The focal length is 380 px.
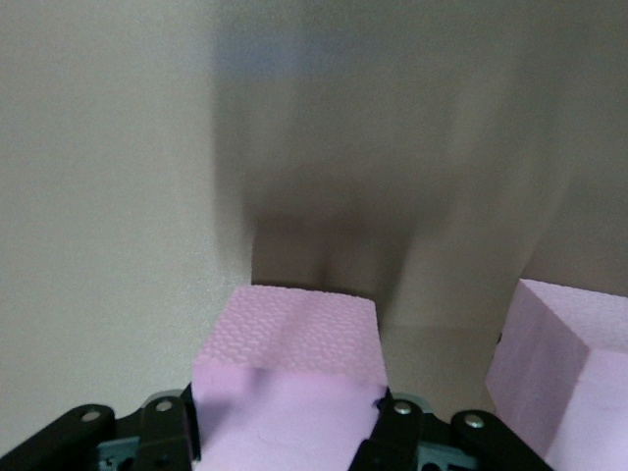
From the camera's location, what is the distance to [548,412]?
0.473ft

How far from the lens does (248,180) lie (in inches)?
6.58

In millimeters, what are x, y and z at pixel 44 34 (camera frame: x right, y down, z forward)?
(-108, -81, 150)

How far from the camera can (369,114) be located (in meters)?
0.16

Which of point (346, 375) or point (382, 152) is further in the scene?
point (382, 152)

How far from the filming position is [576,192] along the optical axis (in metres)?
0.17

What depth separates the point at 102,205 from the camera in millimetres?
171

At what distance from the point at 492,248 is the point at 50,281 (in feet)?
0.69

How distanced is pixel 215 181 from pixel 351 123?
6.4cm

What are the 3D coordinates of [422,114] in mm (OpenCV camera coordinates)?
(44, -52, 158)

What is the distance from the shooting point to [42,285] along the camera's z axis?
18.4 centimetres

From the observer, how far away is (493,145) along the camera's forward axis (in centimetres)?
16.2

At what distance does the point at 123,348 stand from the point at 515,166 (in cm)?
20.9

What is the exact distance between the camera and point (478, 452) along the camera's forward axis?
95 mm

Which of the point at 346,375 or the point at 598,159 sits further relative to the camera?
the point at 598,159

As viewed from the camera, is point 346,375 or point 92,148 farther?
point 92,148

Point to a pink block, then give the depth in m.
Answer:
(291, 373), 0.114 m
